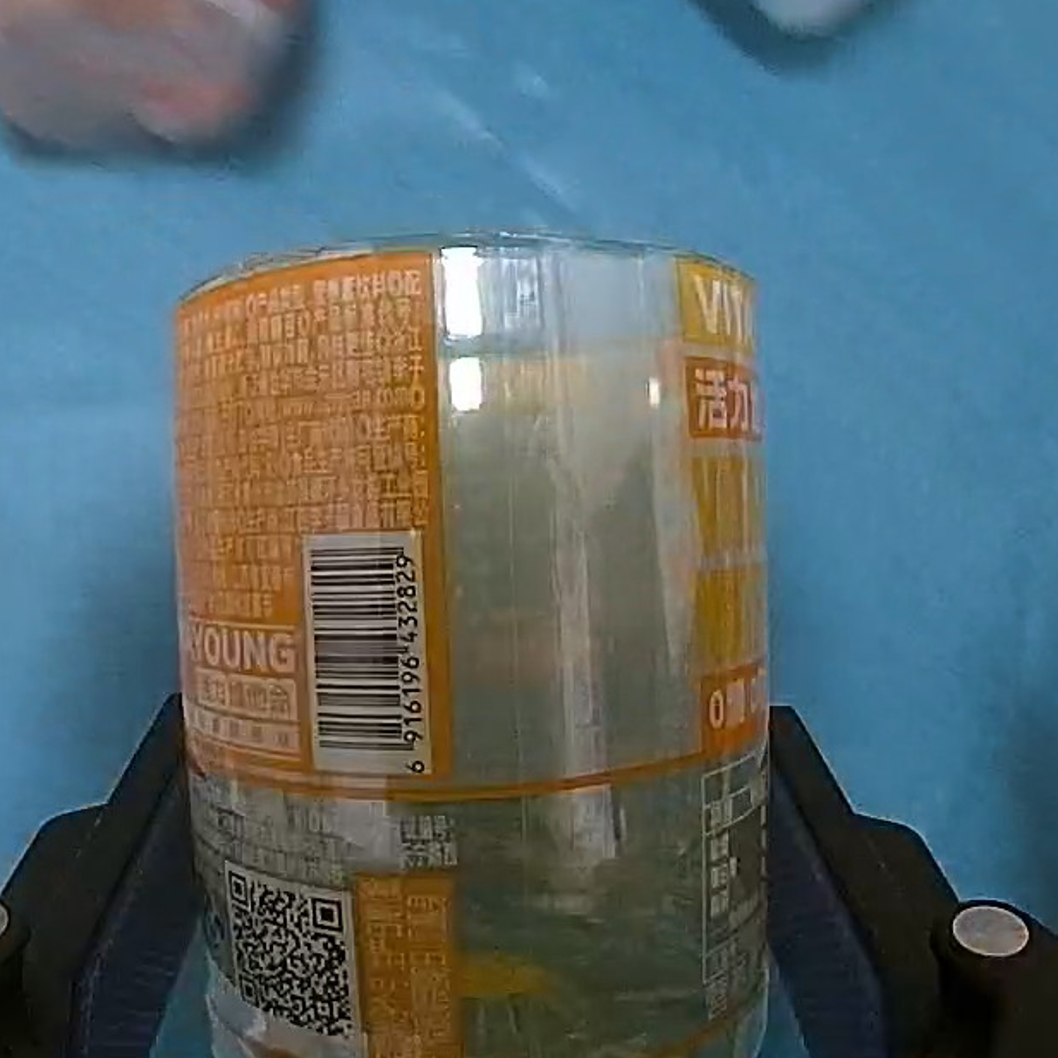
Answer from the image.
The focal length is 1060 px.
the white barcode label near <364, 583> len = 1.7cm
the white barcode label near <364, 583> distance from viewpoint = 7.1cm
